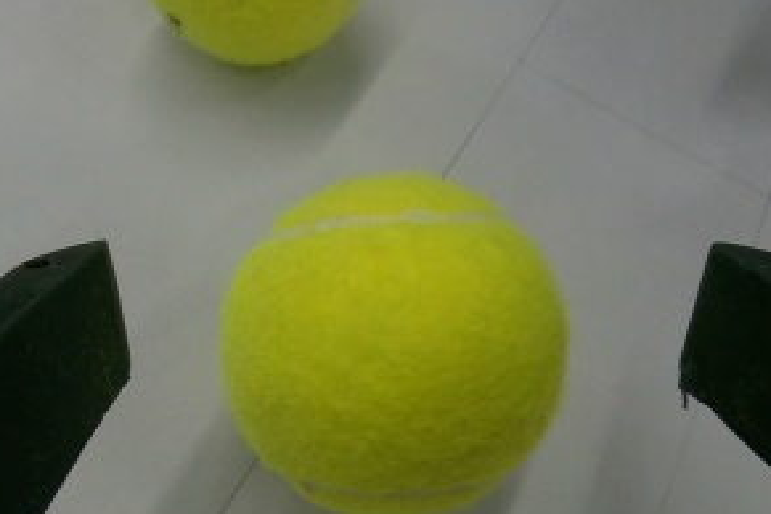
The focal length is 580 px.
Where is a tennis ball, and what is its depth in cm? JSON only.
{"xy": [393, 343], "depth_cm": 8.4}
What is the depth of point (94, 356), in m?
0.08
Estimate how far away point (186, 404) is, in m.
0.14
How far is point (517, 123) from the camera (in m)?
0.18
